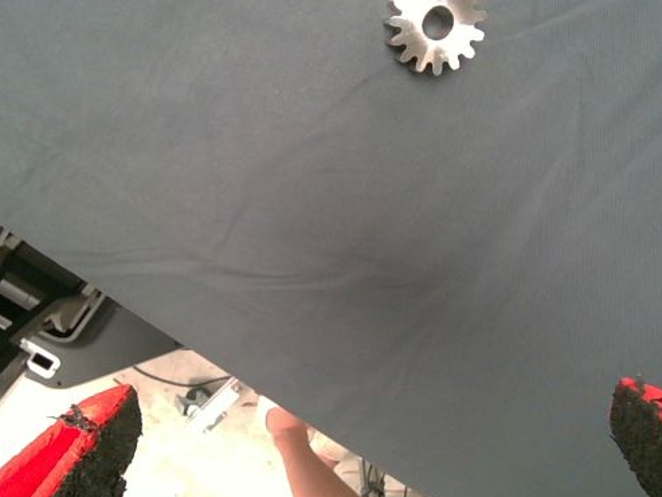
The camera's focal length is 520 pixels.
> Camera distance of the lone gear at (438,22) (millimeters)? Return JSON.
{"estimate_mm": 273}
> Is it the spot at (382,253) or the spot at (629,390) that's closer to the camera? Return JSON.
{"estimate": "spot at (629,390)"}
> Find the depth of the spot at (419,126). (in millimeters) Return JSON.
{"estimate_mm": 307}
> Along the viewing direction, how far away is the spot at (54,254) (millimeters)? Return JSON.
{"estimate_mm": 329}
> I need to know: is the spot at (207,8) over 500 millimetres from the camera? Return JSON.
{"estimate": false}
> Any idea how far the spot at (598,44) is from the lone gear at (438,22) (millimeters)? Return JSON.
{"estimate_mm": 97}
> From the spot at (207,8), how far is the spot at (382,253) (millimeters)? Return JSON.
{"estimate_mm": 176}
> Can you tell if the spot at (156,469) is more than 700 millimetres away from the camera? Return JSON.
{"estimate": true}
